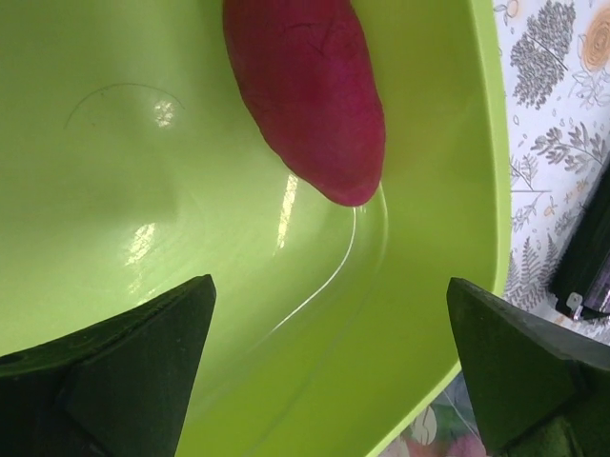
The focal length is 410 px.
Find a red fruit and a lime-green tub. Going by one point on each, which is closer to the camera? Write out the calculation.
Red fruit: at (297, 49), depth ≈ 12.1 cm
Lime-green tub: at (111, 188), depth ≈ 15.5 cm
Depths: 12.1 < 15.5
Closer: red fruit
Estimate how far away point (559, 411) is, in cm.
7.4
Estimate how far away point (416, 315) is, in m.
0.209
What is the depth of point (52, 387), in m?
0.064
